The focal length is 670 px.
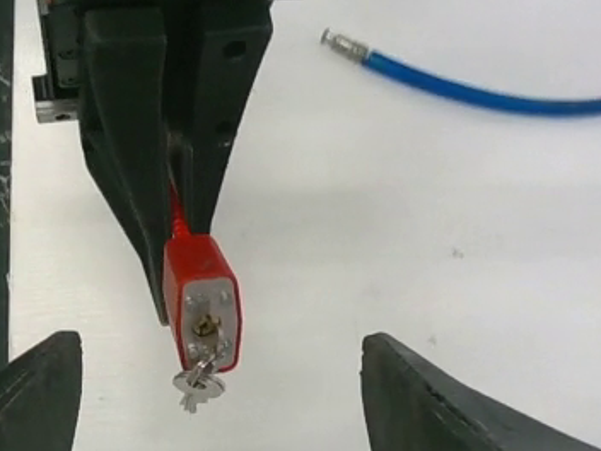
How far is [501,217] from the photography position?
0.45 m

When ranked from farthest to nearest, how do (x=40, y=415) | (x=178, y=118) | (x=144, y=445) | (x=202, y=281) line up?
(x=144, y=445) → (x=178, y=118) → (x=202, y=281) → (x=40, y=415)

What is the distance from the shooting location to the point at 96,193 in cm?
37.6

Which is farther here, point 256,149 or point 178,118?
point 256,149

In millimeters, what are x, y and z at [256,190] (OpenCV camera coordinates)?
(-27, -21, 407)

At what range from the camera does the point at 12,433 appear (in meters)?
0.10

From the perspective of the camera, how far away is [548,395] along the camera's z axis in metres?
0.40

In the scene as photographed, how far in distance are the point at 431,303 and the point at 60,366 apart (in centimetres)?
30.8

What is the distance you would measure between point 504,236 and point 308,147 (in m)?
0.14

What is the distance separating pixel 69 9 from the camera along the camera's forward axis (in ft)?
0.58

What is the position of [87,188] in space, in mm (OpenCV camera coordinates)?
(-122, -21, 376)

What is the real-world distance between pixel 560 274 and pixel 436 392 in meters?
0.36

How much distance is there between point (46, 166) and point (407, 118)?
23.6 cm

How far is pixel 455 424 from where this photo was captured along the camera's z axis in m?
0.09

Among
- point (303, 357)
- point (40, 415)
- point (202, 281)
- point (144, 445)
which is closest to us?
point (40, 415)

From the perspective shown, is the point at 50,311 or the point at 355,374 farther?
the point at 355,374

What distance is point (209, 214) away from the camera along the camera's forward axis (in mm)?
234

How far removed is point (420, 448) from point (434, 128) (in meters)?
0.38

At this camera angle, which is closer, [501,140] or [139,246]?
[139,246]

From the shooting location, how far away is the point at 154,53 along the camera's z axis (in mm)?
184

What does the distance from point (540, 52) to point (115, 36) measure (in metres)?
0.42

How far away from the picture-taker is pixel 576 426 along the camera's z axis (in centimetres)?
39.9

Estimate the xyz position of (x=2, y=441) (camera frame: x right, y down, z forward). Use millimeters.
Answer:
(-44, 32, 92)
